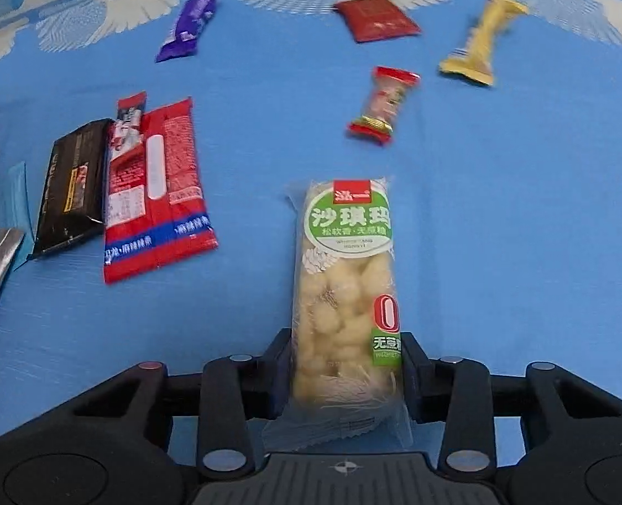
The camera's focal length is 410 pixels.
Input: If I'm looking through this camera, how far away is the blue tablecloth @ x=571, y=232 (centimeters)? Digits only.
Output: 18.2
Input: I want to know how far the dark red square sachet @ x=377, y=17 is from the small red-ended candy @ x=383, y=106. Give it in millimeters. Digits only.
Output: 121
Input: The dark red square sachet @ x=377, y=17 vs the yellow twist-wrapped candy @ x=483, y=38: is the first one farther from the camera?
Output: Yes
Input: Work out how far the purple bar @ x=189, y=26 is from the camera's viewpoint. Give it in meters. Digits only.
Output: 0.309
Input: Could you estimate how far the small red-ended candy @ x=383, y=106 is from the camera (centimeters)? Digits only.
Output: 23.8
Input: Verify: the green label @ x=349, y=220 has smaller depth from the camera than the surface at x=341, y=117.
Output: Yes
